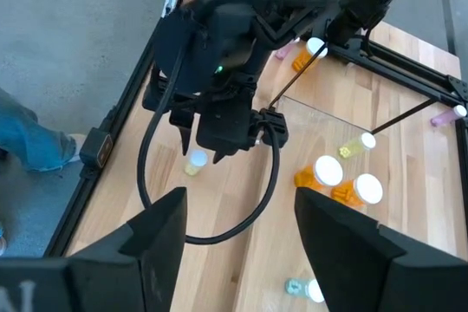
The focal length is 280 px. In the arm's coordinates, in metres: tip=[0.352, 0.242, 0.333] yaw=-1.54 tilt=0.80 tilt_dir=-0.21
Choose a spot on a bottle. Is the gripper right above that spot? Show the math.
Bottle: at (196, 159)
Where the gripper would land: (162, 256)
Error right in the image ~ 0.035 m
Error up in the image ~ 0.130 m
Image right, in the arm's axes = (cos(yaw), sin(yaw)) = (cos(-1.54), sin(-1.54)) = (0.031, -1.000)
Image up, in the arm's axes = (-sin(yaw), cos(yaw)) = (1.000, 0.031)
Move = error right * image right + error up * image up = 0.035 * (0.031, -1.000) + 0.130 * (1.000, 0.031) = (0.131, -0.031) m
New position = tip + move = (0.352, 0.242) + (0.131, -0.031) = (0.483, 0.211) m
Length of the move = sqrt(0.131**2 + (-0.031)**2) = 0.135 m
Lined up (within 0.02 m)? 0.135 >= 0.02, so no
